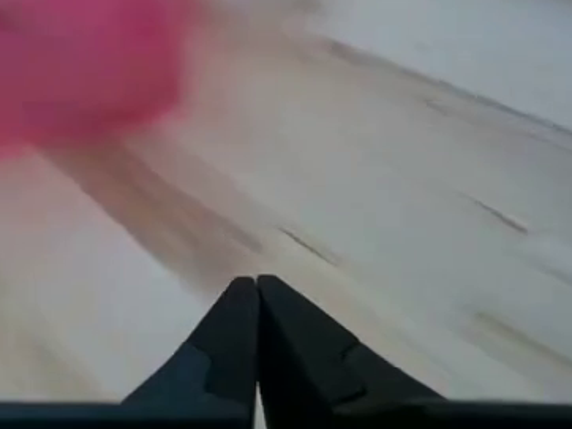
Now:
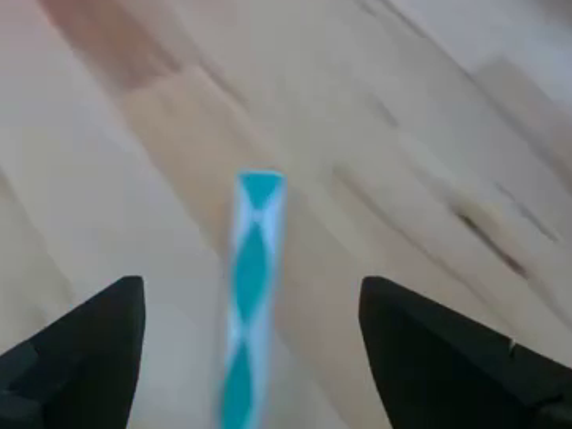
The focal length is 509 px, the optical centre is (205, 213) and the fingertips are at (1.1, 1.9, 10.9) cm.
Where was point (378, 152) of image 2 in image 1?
[515, 273]
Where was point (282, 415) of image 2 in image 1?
out of view
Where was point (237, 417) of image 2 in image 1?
out of view
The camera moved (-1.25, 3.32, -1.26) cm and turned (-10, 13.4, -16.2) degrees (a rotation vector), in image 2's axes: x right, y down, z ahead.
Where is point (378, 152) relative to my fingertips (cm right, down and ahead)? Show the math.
In image 1: (515, 273)
Lens distortion: small
Without the rotation = (515, 273) rotated by (10, -13.4, 16.2) degrees = (354, 242)
Disparity in y = 242 − 152 = 90 px
Pixels from centre = 242 − 213 = 29 px
Depth = (focal length × move down − pixels from centre × move ahead) ÷ disparity = (509 × 3.32 − 29 × (-1.26)) ÷ 90 = (1689.88 − (-36.54)) ÷ 90 = 1726.42 ÷ 90 = 19.2 cm
Right of the camera = (x − centre x) × depth ÷ focal length = (378 − 205) × 19.2 ÷ 509 = 6.5 cm
Down from the camera = (y − centre y) × depth ÷ focal length = (152 − 213) × 19.2 ÷ 509 = -2.3 cm
Offset = (right, down, depth) − fingertips = (6.5, -2.3, 19.2) − (1.1, 1.9, 10.9) = (5.4, -4.2, 8.3) cm
Between the fingers? no
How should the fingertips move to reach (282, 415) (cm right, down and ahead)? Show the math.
In image 1: out of view, so can't triangulate
Depth by eye ≈ 14.2 cm
Right of the camera = (x − centre x) × depth ÷ focal length = (282 − 205) × 14.2 ÷ 509 = 2.1 cm
Down from the camera = (y − centre y) × depth ÷ focal length = (415 − 213) × 14.2 ÷ 509 = 5.6 cm
Offset = (right, down, depth) − fingertips = (2.1, 5.6, 14.2) − (1.1, 1.9, 10.9) = (1.0, 3.7, 3.3) cm
Between the fingers? no
